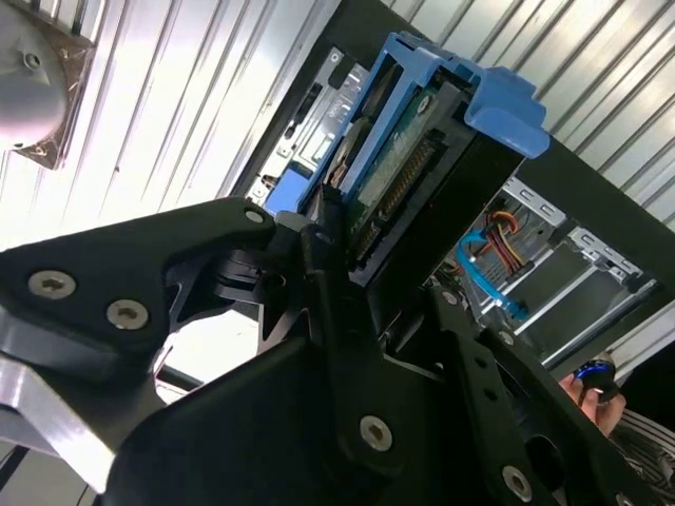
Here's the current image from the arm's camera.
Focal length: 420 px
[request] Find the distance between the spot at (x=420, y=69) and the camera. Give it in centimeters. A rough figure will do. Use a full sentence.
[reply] The camera is separated from the spot at (x=420, y=69) by 12 centimeters.
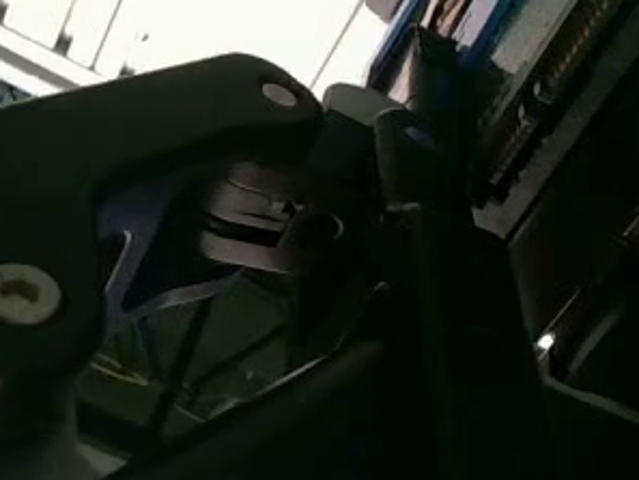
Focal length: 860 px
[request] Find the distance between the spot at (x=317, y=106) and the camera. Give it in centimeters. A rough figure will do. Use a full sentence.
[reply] The camera is separated from the spot at (x=317, y=106) by 11 centimeters.
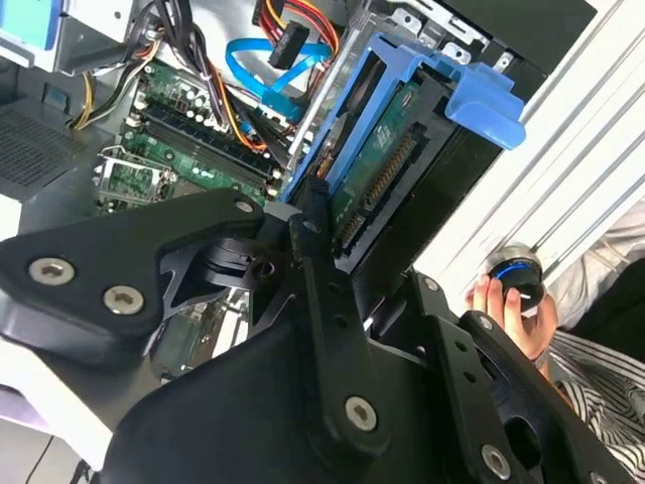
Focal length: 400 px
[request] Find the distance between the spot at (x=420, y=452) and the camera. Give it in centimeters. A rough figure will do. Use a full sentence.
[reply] The camera is separated from the spot at (x=420, y=452) by 7 centimeters.
